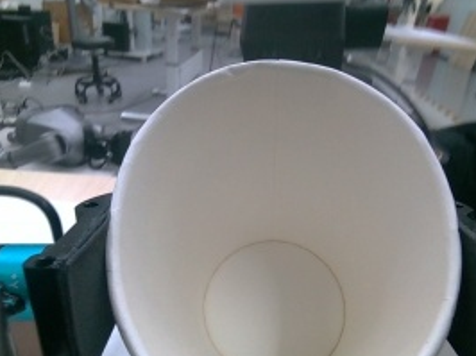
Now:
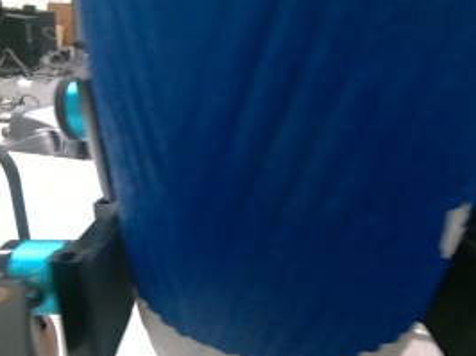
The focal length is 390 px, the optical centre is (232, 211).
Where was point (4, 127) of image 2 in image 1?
[10, 132]
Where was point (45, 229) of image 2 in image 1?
hidden
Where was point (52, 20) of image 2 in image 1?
[48, 19]
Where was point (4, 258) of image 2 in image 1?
on the gripper
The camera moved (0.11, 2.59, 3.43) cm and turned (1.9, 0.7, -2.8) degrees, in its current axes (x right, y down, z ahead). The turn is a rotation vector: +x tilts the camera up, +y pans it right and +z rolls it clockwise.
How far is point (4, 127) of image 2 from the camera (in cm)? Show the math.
In image 1: (10, 132)
Lens distortion: small
Corrected for the turn = (10, 132) rotated by (-1.9, -0.7, 2.8) degrees = (9, 134)
Disparity in y = 134 - 127 = 7 px, too small to triangulate
Depth ≈ 200.5 cm
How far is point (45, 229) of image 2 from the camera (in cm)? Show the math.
In image 1: hidden, so can't triangulate
Depth ≈ 36.2 cm
